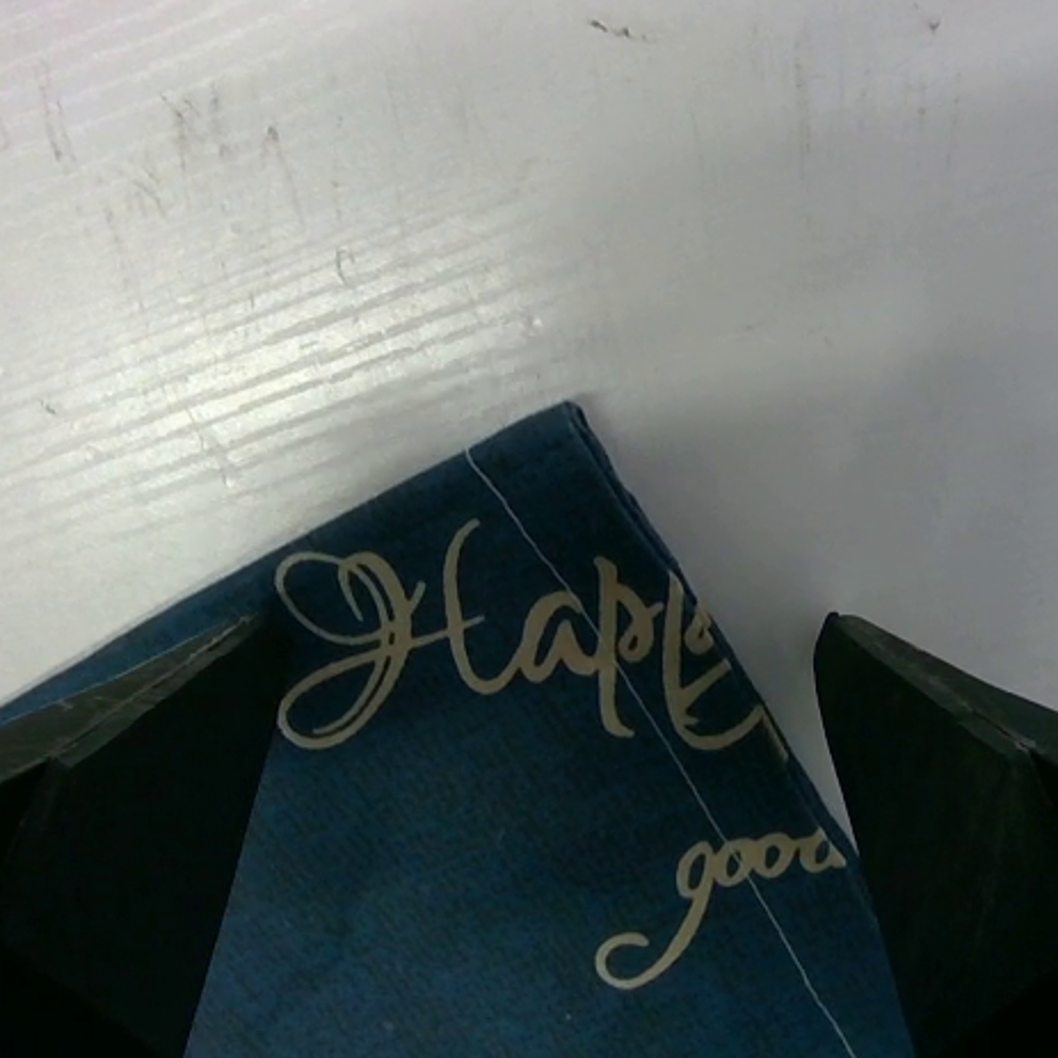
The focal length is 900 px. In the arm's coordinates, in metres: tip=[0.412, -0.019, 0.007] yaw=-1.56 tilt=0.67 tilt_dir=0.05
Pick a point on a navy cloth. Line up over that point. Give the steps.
Navy cloth: at (542, 835)
Going straight down, the gripper lands at: (542, 632)
Error right in the image ~ 0.000 m
Error up in the image ~ -0.035 m
Image right, in the arm's axes = (cos(yaw), sin(yaw)) = (cos(-1.56), sin(-1.56)) = (0.011, -1.000)
Image up, in the arm's axes = (-sin(yaw), cos(yaw)) = (1.000, 0.011)
Move = error right * image right + error up * image up = 0.000 * (0.011, -1.000) + (-0.035) * (1.000, 0.011) = (-0.035, 0.000) m
New position = tip + move = (0.412, -0.019) + (-0.035, 0.000) = (0.377, -0.019) m
Distance to move = sqrt((-0.035)**2 + 0.000**2) = 0.035 m
Lined up to begin with (within 0.02 m)? 0.035 >= 0.02, so no
